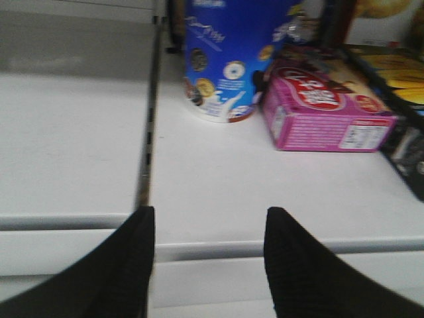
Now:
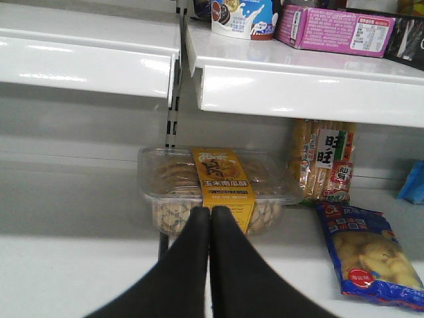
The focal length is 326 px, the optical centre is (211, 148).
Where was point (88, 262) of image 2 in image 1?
hidden
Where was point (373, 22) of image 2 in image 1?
[369, 123]
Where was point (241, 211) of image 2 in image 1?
hidden
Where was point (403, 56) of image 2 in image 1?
[398, 164]
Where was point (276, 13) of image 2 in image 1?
[259, 92]
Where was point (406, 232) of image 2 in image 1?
hidden
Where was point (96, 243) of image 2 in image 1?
hidden
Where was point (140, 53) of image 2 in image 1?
[87, 229]
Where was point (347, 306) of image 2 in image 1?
out of view
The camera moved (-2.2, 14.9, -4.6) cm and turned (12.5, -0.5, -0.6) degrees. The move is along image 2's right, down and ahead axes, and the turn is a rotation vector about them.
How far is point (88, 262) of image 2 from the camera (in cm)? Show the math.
Match in image 1: hidden, so can't triangulate
Depth ≈ 43.2 cm
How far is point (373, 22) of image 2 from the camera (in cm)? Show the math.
Match in image 1: (369, 123)
Lens distortion: small
With the camera's turn undone = (369, 123) rotated by (-12.5, 0.5, 0.6) degrees = (374, 196)
Shift in y = 196 - 22 = 174 px
Pixels from centre = 196 - 148 = 48 px
Depth = (focal length × move down - pixels from centre × move ahead) / shift = (326 × 14.9 - 48 × (-4.6)) / 174 = (4857.4 - (-220.8)) / 174 = 5078.2 / 174 = 29.2 cm
